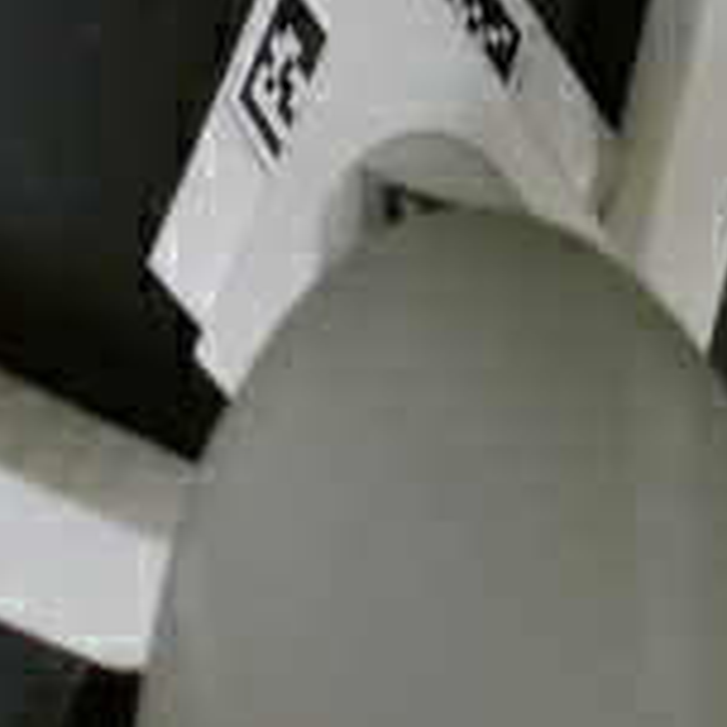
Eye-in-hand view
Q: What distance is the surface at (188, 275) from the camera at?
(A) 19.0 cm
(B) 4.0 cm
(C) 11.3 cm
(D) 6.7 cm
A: A
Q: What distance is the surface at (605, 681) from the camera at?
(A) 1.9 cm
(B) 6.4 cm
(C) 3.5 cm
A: B
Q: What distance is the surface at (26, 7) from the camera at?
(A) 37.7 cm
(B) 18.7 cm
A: B
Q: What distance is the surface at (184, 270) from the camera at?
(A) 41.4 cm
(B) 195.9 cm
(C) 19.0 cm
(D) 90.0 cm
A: C
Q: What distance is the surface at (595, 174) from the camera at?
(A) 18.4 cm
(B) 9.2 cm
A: A
